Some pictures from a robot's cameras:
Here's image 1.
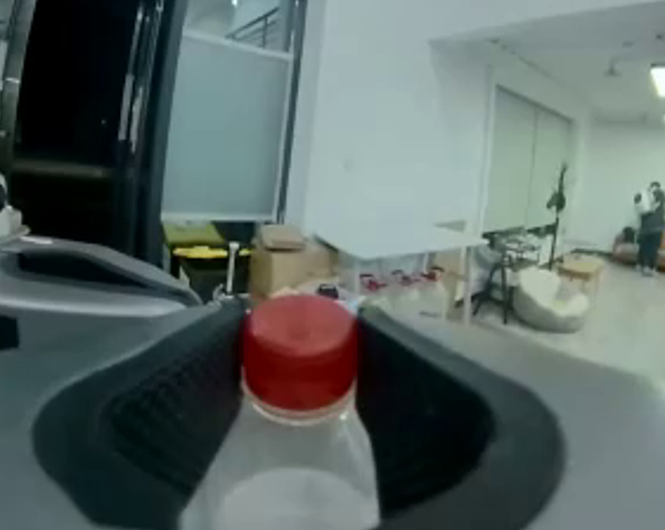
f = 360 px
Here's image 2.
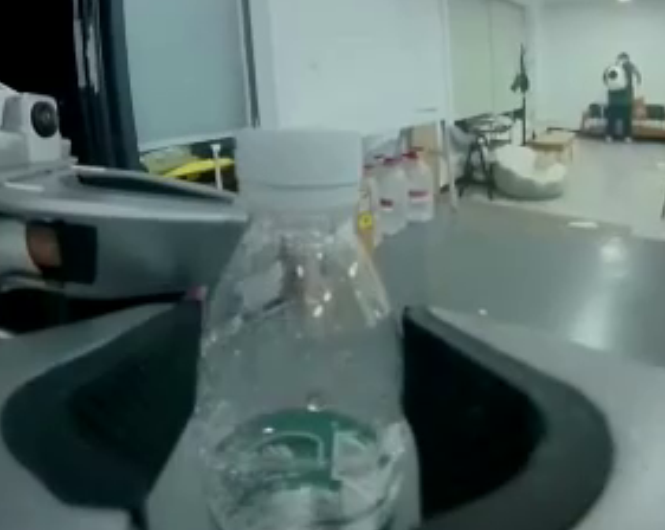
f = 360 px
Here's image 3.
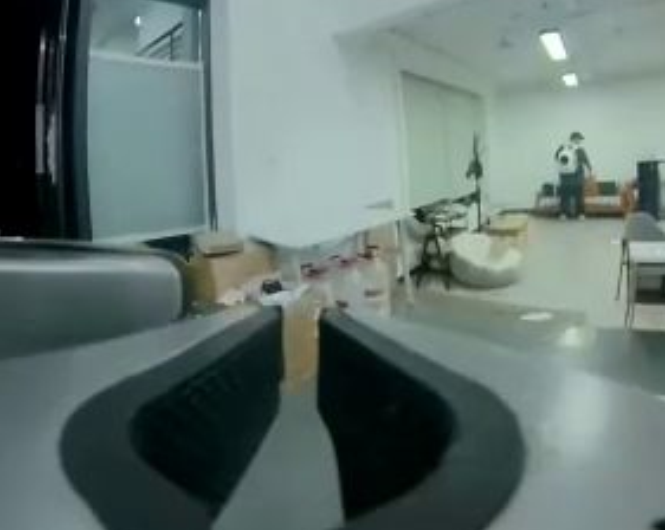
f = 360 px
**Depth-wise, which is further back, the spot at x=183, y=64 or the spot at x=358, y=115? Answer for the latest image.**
the spot at x=358, y=115

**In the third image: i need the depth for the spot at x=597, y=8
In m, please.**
2.34 metres

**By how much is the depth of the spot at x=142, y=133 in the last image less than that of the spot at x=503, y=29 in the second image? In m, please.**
2.31 metres

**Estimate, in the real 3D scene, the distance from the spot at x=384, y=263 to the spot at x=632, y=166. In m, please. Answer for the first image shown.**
5.88 metres

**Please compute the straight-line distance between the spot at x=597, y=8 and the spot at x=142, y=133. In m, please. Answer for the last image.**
4.17 metres

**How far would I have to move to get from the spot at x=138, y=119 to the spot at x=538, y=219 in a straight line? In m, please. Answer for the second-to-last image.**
2.96 metres

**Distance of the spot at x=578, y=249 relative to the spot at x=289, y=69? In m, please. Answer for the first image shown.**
6.49 metres

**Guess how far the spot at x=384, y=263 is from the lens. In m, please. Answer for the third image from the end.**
2.56 metres

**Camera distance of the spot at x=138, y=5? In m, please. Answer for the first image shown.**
1.69 metres

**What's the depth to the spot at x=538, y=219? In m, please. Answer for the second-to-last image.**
2.57 metres

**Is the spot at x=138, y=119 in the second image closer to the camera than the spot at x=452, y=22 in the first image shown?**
yes

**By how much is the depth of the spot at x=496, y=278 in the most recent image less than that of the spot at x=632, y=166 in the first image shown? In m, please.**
1.40 metres

